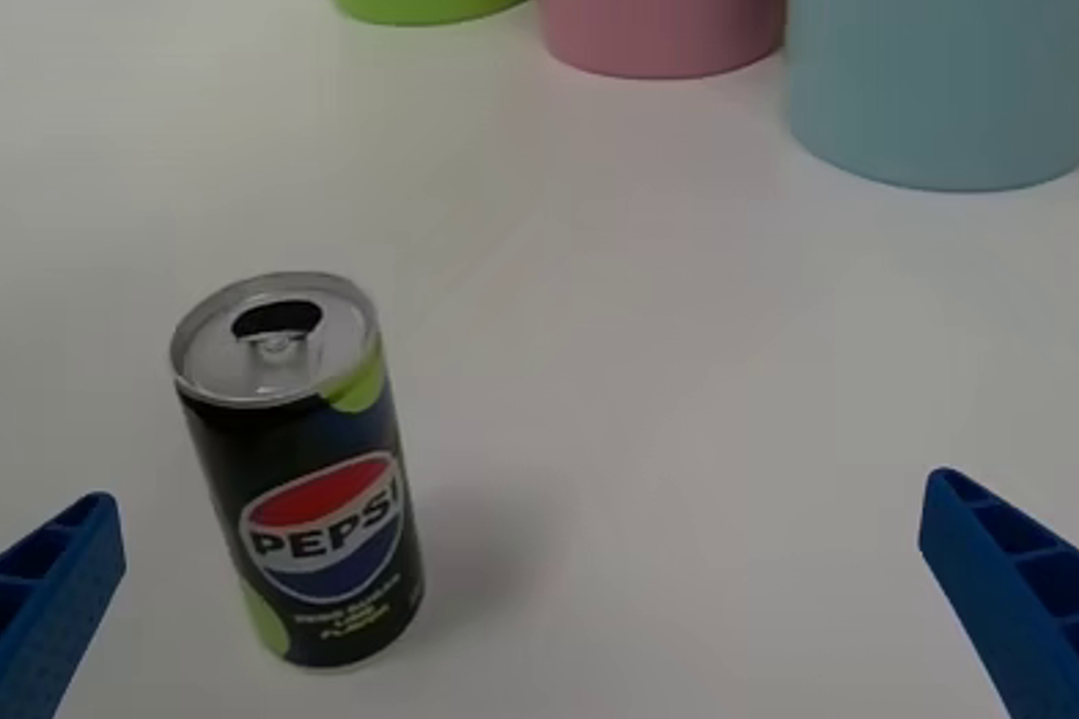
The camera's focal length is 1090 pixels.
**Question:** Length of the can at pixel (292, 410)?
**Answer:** Roughly 10.9 cm

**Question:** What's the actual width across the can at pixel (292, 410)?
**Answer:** Roughly 4.8 cm

